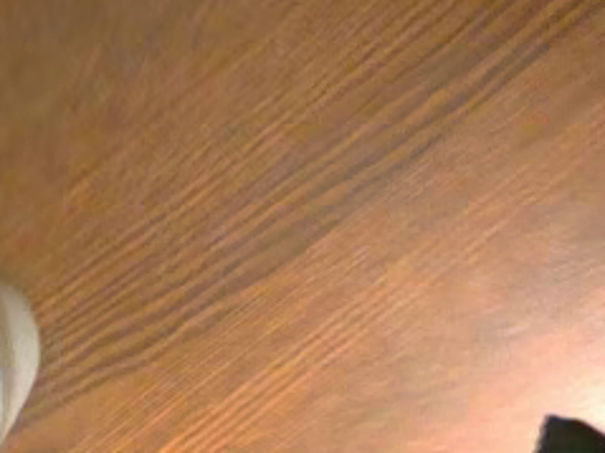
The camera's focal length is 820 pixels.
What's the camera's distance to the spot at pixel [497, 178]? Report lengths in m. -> 0.278
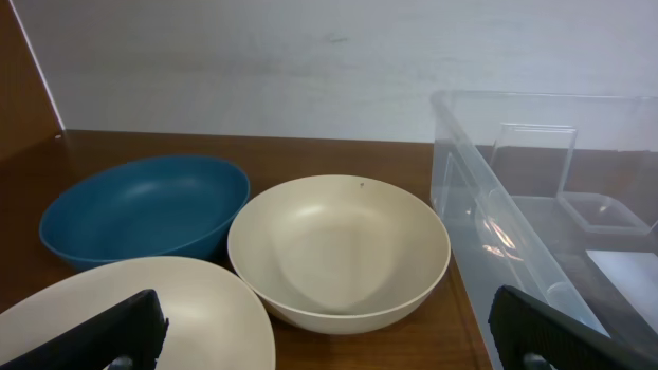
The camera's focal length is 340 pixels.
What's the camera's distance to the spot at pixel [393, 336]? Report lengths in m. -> 0.277
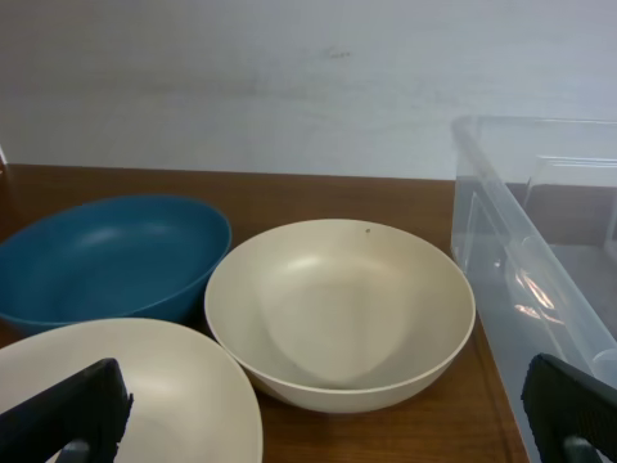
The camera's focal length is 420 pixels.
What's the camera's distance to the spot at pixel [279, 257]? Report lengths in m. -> 0.387
